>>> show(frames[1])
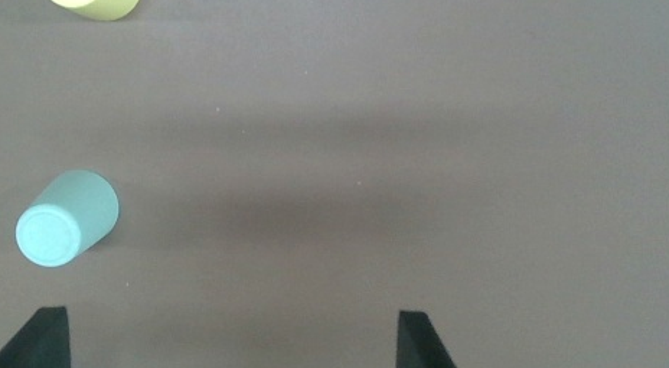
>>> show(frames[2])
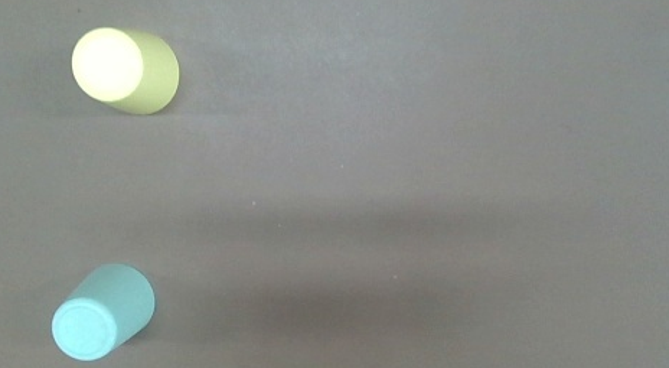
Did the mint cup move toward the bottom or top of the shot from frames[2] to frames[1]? top
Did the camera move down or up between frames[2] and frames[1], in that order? down
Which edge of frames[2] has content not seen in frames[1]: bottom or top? top
